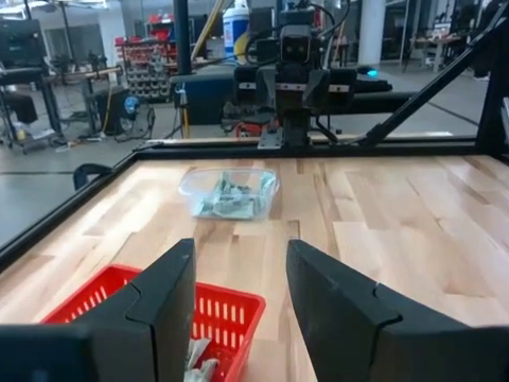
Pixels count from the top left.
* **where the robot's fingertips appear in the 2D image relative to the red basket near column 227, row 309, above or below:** above
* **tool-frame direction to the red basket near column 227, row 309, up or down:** down
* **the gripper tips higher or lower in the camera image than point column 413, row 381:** higher
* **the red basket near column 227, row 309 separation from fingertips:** 184 mm
